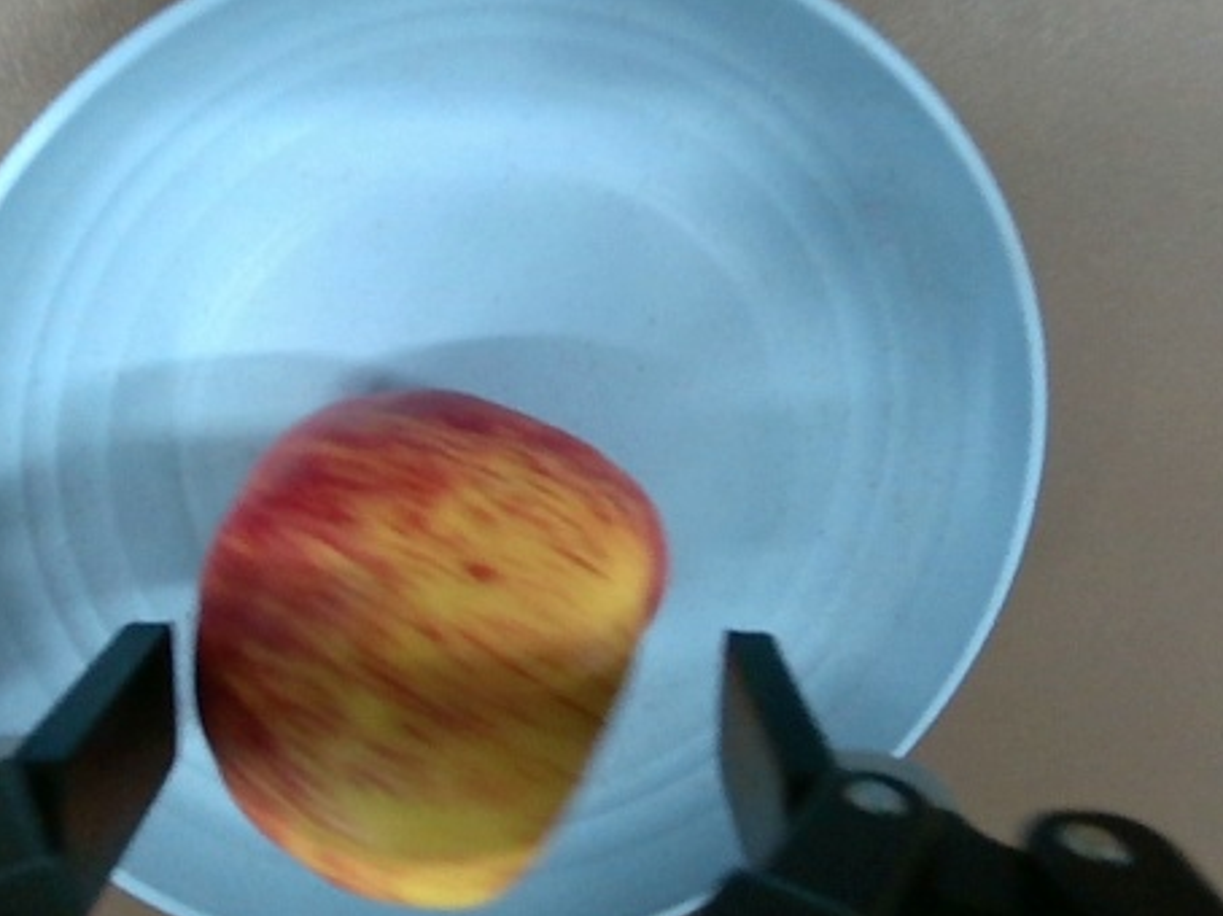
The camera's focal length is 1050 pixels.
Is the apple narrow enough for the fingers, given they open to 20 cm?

yes

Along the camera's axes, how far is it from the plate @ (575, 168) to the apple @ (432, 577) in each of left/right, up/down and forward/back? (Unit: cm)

left by 2.2 cm, down by 6.2 cm and back by 4.4 cm

